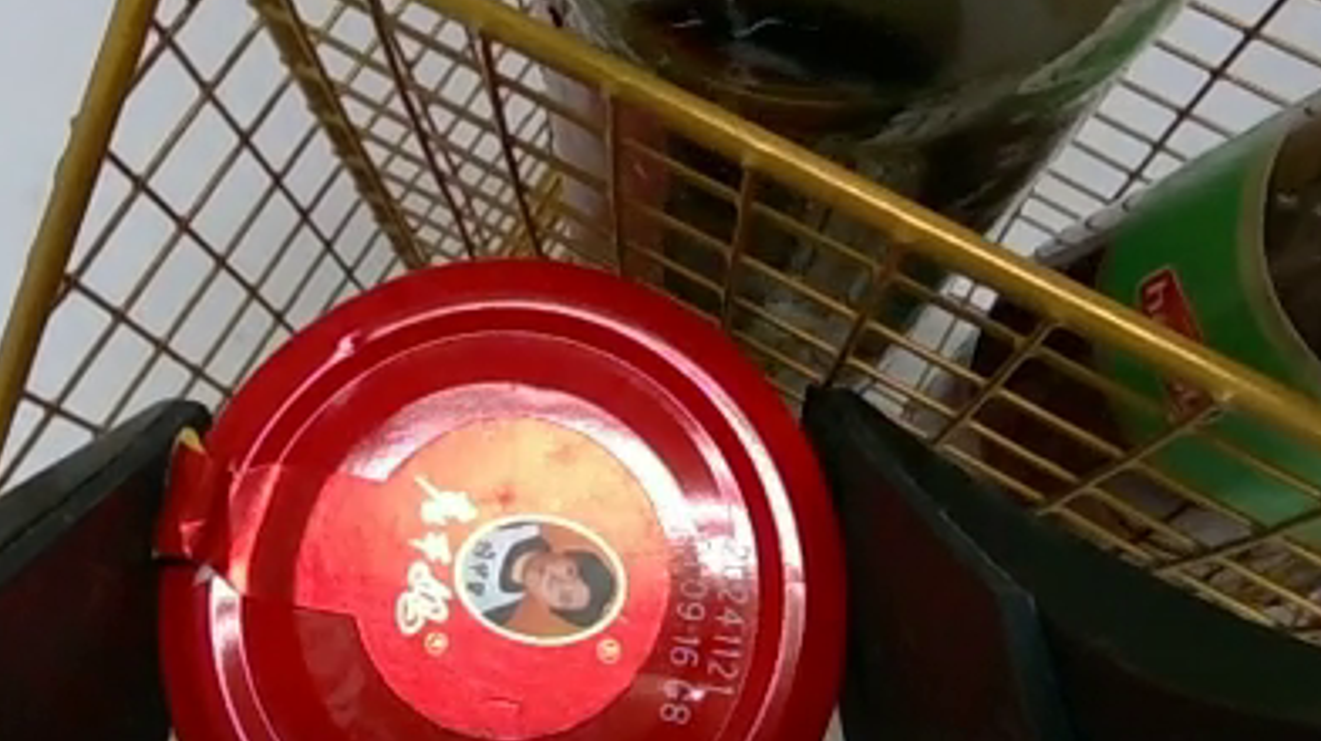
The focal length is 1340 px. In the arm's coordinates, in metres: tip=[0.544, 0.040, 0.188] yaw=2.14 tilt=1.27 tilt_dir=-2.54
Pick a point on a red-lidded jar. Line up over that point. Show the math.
Red-lidded jar: at (500, 597)
Spot straight below the gripper: (509, 424)
Offset right in the picture ≈ 0.002 m
Offset up in the picture ≈ -0.023 m
Picture right, in the arm's axes = (cos(yaw), sin(yaw)) = (cos(2.14), sin(2.14)) = (-0.539, 0.842)
Picture up, in the arm's axes = (-sin(yaw), cos(yaw)) = (-0.842, -0.539)
Move = offset right * picture right + offset up * picture up = 0.002 * (-0.539, 0.842) + (-0.023) * (-0.842, -0.539) = (0.018, 0.014) m
New position = tip + move = (0.544, 0.040) + (0.018, 0.014) = (0.562, 0.054) m
Distance to move = sqrt(0.018^2 + 0.014^2) = 0.023 m
Lined up before the move (within 0.02 m)? 0.023 >= 0.02, so no
